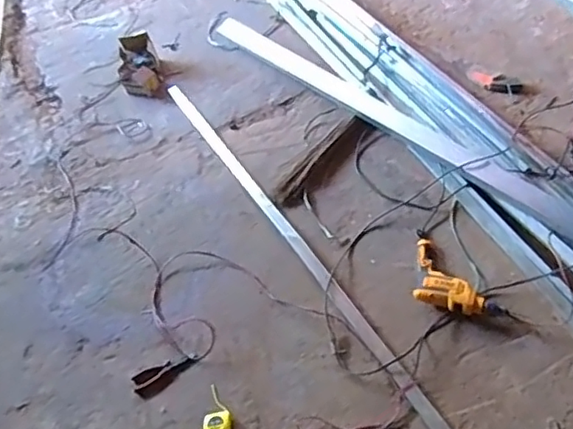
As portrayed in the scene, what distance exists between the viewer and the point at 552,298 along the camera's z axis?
1493mm

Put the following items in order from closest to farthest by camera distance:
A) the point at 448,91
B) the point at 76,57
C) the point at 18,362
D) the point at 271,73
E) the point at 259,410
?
the point at 259,410 < the point at 18,362 < the point at 448,91 < the point at 271,73 < the point at 76,57

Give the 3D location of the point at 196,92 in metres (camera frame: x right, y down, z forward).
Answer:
(-0.331, -0.462, 2.231)

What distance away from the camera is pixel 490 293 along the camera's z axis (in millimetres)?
1533

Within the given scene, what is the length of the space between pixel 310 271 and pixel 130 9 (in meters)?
1.614

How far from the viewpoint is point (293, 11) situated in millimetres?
2361

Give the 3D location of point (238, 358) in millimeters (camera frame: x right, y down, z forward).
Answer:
(-119, 371, 1568)

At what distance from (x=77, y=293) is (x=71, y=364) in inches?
8.64

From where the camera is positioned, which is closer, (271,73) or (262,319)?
(262,319)

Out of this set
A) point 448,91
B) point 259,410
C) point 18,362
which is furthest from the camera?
point 448,91

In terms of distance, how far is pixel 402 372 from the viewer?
1.466 metres

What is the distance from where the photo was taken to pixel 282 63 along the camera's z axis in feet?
7.247

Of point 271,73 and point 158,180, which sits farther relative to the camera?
point 271,73

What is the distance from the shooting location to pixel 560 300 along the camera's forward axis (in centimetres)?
148.1

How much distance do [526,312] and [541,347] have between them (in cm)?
9.4

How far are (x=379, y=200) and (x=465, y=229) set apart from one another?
278 mm

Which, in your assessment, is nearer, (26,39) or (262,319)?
(262,319)

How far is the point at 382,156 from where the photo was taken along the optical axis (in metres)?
1.871

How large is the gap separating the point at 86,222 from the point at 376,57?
44.47 inches

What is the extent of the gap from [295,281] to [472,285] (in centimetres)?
48.1

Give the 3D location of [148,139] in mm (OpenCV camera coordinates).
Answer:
(-482, -269, 2132)

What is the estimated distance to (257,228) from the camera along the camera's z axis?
5.884ft

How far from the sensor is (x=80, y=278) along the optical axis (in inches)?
71.55
